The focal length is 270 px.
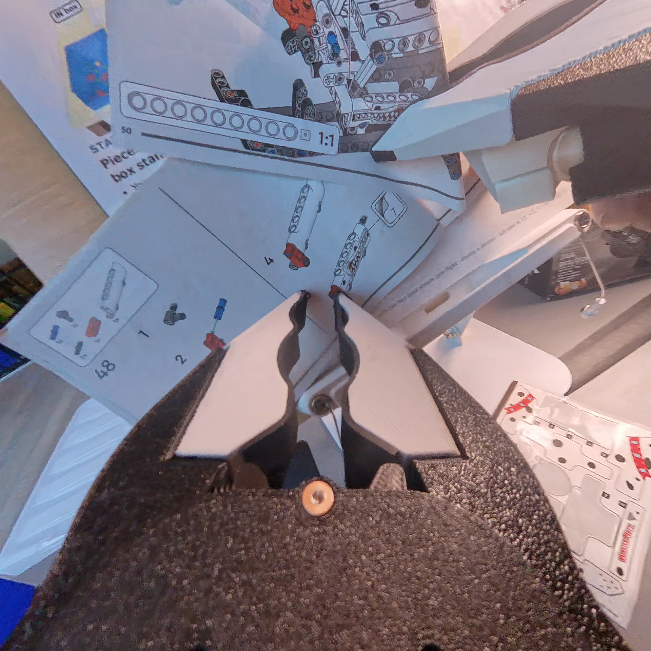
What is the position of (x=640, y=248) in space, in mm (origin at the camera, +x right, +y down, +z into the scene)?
(314, -77, 272)

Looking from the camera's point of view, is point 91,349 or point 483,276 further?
point 483,276

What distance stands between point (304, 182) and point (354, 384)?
105mm

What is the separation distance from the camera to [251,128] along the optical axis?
12.6 centimetres

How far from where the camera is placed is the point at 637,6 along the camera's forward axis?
0.069 meters

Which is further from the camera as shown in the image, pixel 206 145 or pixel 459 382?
pixel 459 382

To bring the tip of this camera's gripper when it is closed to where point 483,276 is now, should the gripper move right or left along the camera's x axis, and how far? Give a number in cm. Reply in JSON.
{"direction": "right", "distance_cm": 9.0}

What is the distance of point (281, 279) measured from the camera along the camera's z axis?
143 millimetres

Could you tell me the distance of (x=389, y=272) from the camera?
0.151 meters

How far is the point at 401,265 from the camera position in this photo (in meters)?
0.151

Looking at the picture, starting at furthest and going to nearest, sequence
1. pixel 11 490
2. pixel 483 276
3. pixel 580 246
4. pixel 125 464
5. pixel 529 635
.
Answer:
pixel 11 490 → pixel 580 246 → pixel 483 276 → pixel 125 464 → pixel 529 635

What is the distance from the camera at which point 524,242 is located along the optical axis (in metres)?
0.159

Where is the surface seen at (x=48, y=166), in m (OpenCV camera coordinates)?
(-0.123, -0.071, 0.122)

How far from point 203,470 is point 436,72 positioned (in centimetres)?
15.5

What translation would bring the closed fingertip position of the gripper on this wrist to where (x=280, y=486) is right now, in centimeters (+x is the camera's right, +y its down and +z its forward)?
(-4.7, 18.5, 13.7)

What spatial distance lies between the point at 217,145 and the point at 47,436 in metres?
2.719

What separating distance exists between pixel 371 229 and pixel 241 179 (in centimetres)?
6.9

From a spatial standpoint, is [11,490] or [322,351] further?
[11,490]

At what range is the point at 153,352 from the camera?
138 mm

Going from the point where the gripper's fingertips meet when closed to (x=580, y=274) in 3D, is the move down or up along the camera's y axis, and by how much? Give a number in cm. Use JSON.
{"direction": "up", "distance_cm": 4.1}

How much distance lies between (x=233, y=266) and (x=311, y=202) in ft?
0.168

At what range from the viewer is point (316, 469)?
29.5cm

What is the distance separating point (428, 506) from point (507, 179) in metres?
0.126

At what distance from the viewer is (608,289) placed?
12.01 inches

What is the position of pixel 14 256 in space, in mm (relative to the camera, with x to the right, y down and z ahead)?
(-3130, -697, 2745)

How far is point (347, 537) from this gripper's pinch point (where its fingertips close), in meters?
0.117

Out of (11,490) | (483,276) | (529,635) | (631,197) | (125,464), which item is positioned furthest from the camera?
(11,490)
